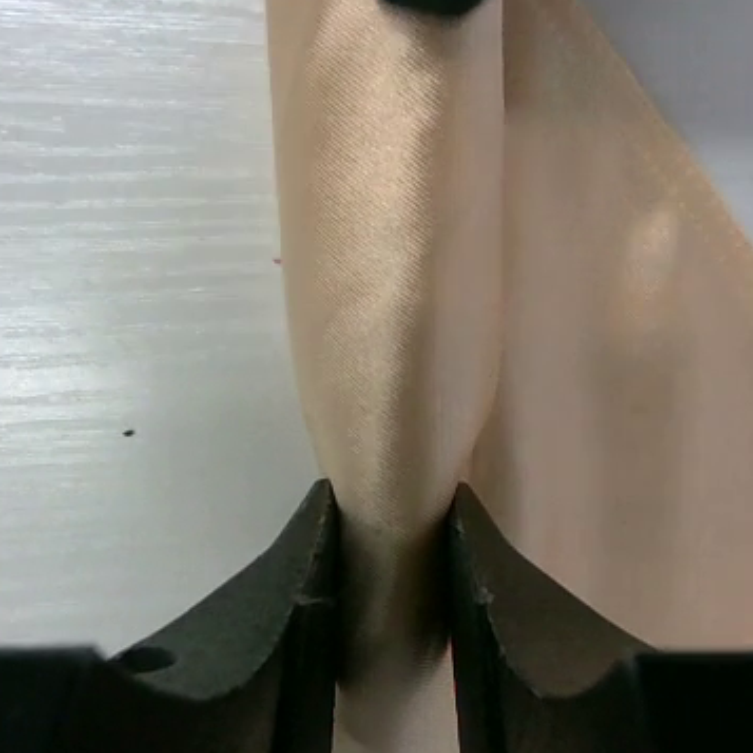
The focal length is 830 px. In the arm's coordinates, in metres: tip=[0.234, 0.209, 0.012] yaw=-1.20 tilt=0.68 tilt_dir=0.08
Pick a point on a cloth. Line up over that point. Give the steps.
Cloth: pixel (541, 319)
Going straight down, the gripper lands at: (392, 511)
Error right in the image ~ 0.031 m
Error up in the image ~ 0.033 m
Image right, in the arm's axes = (cos(yaw), sin(yaw)) = (cos(-1.20), sin(-1.20)) = (0.362, -0.932)
Image up, in the arm's axes = (-sin(yaw), cos(yaw)) = (0.932, 0.362)
Move = error right * image right + error up * image up = 0.031 * (0.362, -0.932) + 0.033 * (0.932, 0.362) = (0.042, -0.017) m
Target = tip + move = (0.234, 0.209) + (0.042, -0.017) = (0.276, 0.192) m
Length of the move = sqrt(0.042**2 + (-0.017)**2) = 0.045 m
Already lined up (within 0.02 m)? 0.045 >= 0.02, so no
